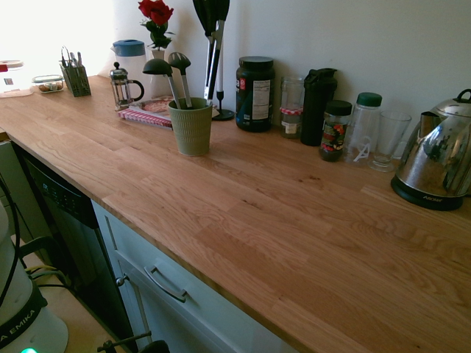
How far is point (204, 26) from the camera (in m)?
0.74
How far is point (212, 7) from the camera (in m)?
0.70
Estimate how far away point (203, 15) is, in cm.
71.5
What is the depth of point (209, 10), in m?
0.70
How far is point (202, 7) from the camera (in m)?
0.70
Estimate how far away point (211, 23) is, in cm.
73.0
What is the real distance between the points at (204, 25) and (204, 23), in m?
0.005
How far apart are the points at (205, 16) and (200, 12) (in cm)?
1.6
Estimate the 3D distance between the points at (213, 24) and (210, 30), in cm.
1.7
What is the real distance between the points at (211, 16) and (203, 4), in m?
0.03
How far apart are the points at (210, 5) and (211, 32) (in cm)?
6.6
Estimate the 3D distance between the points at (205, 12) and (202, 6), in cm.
1.4
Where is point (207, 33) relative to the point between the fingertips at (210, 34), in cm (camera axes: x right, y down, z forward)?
-0.7, 0.2, -0.9
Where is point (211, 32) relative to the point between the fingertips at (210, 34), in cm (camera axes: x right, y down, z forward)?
0.3, 0.2, -1.1
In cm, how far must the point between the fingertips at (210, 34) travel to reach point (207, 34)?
1.2
